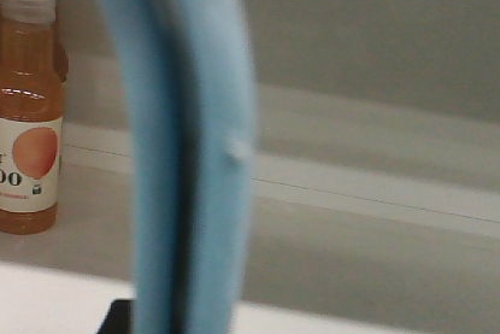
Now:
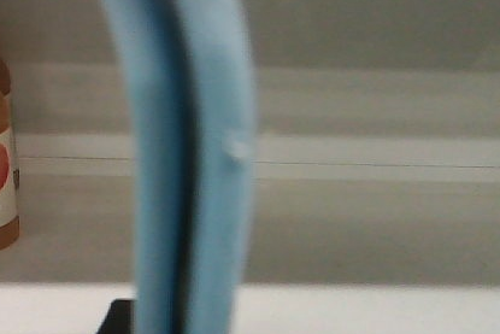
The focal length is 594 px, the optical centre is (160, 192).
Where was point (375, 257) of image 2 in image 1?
[408, 299]
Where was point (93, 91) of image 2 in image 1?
hidden
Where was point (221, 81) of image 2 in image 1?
moved
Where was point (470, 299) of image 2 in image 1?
out of view
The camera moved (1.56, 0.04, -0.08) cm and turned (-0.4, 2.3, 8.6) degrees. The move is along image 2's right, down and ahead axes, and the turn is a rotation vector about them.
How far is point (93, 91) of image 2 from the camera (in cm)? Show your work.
Same point in image 1: hidden, so can't triangulate
Estimated depth ≈ 64.1 cm
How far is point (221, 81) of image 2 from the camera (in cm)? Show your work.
Same point in image 1: it moved, so can't triangulate
Estimated depth ≈ 6.3 cm
